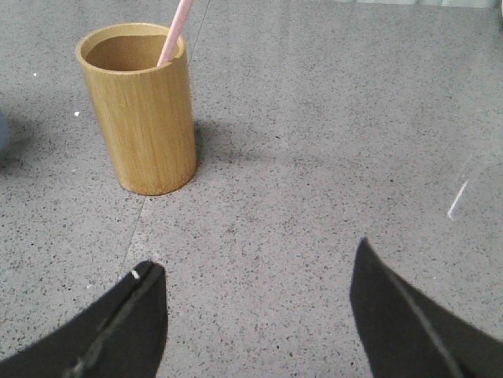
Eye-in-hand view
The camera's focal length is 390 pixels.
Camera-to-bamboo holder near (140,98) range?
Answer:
29.0 cm
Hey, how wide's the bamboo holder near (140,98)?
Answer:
7.8 cm
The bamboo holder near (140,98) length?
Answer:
14.9 cm
